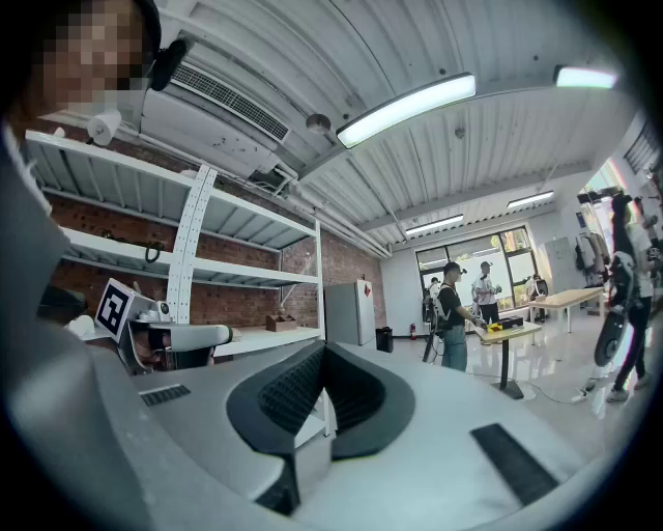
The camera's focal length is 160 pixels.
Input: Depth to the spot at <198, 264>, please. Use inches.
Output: 24.3 inches
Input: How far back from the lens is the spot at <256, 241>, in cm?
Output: 144.4 centimeters
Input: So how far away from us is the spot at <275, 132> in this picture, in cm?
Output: 106.1 centimeters
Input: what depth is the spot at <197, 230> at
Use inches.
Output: 24.5 inches
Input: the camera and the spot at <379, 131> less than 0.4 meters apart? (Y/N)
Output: N
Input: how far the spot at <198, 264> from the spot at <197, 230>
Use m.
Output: 0.167 meters
